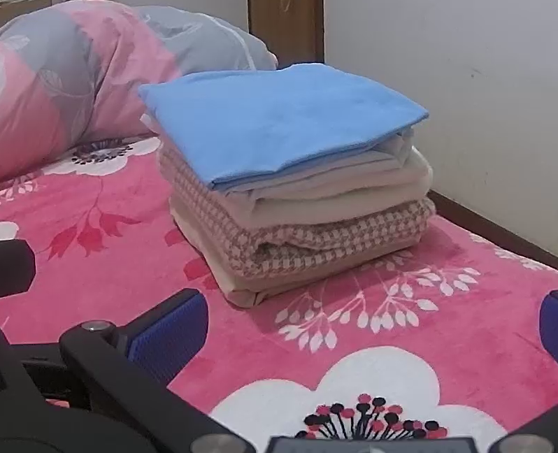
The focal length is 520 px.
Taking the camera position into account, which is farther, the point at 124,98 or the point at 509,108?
the point at 509,108

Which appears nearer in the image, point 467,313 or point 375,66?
point 467,313

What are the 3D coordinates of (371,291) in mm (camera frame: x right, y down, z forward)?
(90, 65, 508)

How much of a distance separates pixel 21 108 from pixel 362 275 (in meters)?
0.638

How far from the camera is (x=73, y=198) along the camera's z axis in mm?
775

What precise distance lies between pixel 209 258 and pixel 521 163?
1.085 metres

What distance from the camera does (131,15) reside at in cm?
97.7

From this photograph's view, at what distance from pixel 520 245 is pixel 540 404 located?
1188 millimetres

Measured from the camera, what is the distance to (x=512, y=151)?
4.413 ft

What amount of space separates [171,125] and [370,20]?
1528 millimetres

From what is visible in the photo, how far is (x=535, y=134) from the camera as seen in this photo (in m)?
1.246

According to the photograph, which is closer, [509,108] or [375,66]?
[509,108]

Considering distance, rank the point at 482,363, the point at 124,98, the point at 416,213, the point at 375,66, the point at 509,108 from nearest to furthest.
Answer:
the point at 482,363, the point at 416,213, the point at 124,98, the point at 509,108, the point at 375,66

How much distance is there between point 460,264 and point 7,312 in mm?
506

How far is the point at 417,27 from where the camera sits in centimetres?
156.4

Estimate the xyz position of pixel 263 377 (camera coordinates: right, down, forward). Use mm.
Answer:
(-16, 124, 419)

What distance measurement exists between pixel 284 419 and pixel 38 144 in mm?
705

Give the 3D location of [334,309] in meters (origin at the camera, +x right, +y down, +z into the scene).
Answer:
(0.051, 0.078, 0.489)

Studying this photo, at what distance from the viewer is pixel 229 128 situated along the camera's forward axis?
46.0cm

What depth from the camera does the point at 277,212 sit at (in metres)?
0.461

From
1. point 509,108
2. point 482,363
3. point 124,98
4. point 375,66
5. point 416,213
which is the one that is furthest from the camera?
point 375,66

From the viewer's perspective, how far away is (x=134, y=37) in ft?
3.155

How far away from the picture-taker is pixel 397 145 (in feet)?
1.589
